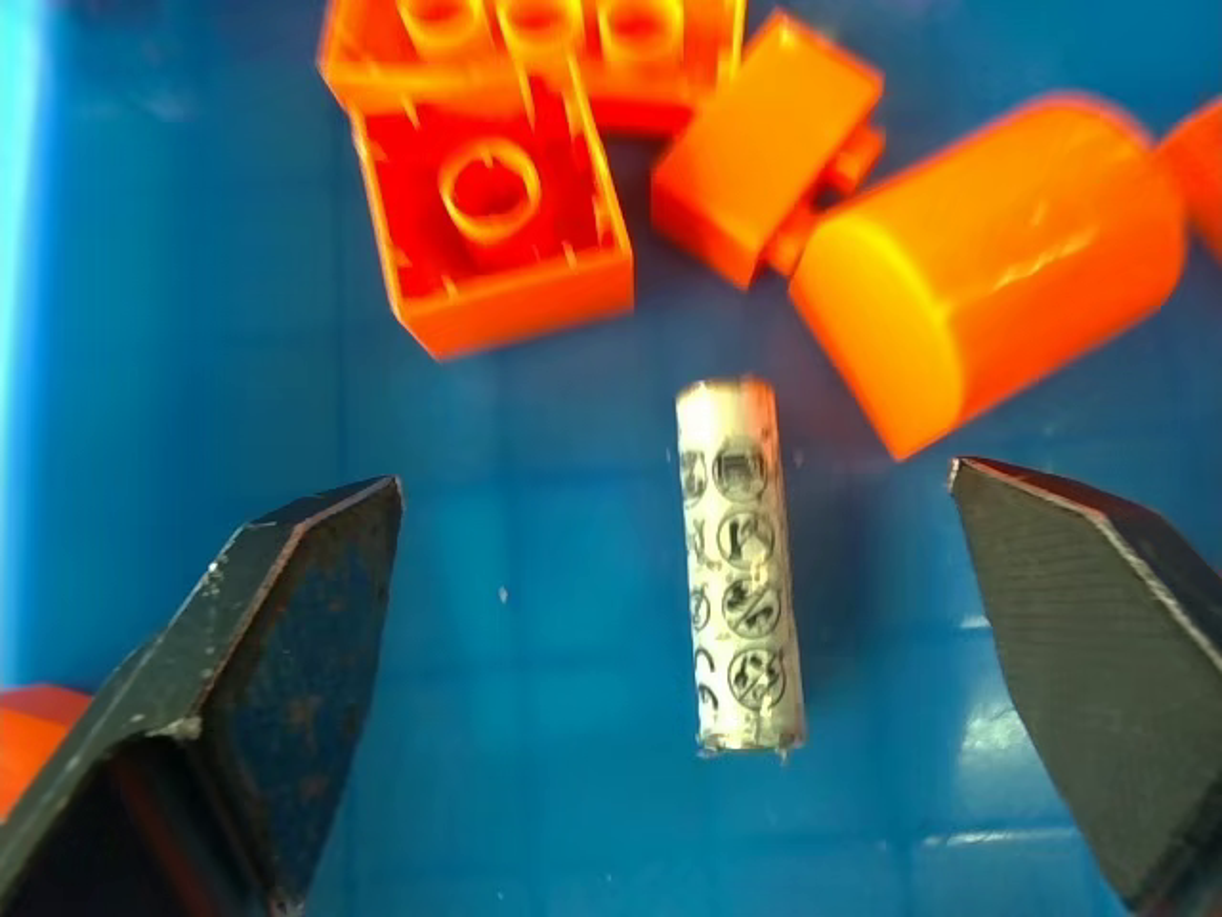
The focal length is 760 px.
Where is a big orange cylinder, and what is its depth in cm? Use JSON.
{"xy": [1016, 249], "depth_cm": 8.4}
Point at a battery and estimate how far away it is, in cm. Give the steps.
Pixel: (739, 600)
Endpoints: (728, 378), (752, 748)
Size in pixels = sqrt((752 - 728)^2 + (748 - 378)^2) = 371 px
Physical size ≈ 4.9 cm
Distance from the camera = focal length * physical size / size in pixels = 760 * 4.9 / 371 = 10.0 cm
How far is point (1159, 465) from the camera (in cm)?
10.6
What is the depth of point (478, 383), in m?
0.116
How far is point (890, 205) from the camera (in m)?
0.090
